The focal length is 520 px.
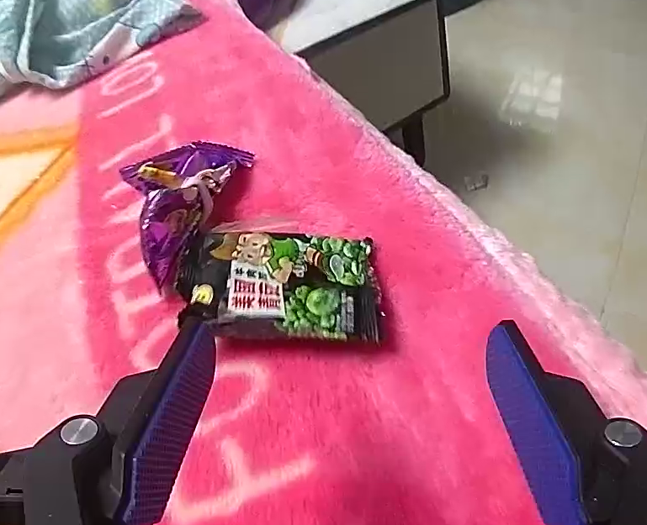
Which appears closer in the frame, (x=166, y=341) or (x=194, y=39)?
(x=166, y=341)

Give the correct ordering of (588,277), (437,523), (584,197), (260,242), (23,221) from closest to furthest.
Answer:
(437,523)
(260,242)
(23,221)
(588,277)
(584,197)

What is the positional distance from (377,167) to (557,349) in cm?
11.7

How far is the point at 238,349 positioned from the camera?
19.3cm

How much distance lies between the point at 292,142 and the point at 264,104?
0.146 ft

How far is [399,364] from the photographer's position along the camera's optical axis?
0.176 metres

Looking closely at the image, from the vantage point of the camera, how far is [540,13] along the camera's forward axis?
130.6 cm

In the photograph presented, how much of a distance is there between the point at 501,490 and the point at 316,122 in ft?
0.657

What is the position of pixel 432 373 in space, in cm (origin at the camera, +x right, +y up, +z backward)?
(3.6, -3.8, -17.0)

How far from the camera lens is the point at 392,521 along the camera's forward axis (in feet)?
0.466

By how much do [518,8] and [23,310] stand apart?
154.7cm

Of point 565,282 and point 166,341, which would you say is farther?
point 565,282

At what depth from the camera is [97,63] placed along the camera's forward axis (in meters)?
0.367

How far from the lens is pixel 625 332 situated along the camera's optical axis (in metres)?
0.708

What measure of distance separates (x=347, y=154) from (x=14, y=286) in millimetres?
189

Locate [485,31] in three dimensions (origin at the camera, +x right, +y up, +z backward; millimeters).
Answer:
(454, 641, -1292)

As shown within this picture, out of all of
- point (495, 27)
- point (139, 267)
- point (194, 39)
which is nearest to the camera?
point (139, 267)

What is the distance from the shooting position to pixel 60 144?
317mm

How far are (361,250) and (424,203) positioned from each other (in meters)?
0.037

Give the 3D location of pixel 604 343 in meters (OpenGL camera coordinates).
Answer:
(0.099, -0.032, -0.164)

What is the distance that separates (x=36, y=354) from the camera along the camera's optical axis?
8.25 inches

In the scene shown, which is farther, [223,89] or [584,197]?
[584,197]

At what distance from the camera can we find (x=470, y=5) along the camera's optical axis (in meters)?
1.394
